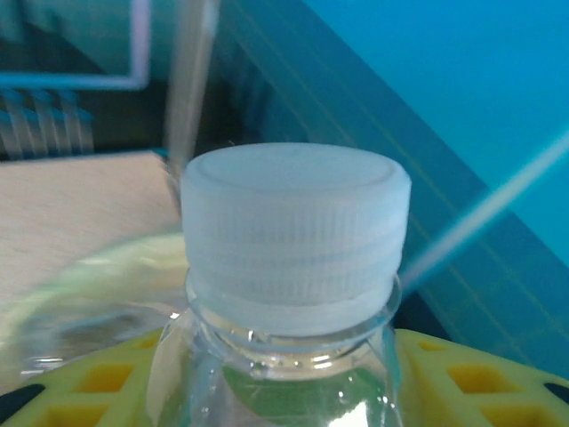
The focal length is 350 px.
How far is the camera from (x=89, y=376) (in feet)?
0.22

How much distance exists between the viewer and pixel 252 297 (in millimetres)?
70

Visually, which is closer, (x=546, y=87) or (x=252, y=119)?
(x=546, y=87)

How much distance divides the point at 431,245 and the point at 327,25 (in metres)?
0.23

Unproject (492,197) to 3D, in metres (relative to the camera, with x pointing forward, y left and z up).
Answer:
(0.235, -0.141, 0.013)

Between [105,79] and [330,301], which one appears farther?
[105,79]

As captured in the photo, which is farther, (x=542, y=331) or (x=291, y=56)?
(x=291, y=56)

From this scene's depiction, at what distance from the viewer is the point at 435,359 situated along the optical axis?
71mm

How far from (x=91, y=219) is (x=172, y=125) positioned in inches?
9.53

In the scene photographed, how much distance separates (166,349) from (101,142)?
26.93 inches

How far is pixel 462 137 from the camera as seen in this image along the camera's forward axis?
24.4 cm

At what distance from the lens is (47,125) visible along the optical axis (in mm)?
581

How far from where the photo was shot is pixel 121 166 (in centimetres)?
66.0

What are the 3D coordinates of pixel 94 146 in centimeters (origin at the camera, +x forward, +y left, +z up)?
(65.4, 36.2, 13.4)

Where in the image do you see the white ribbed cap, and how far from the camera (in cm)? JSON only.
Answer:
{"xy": [293, 231], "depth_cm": 6.6}

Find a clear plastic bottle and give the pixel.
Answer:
[276, 374]

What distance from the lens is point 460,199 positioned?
25.5cm

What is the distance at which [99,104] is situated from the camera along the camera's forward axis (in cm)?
59.5

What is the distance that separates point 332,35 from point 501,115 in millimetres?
179
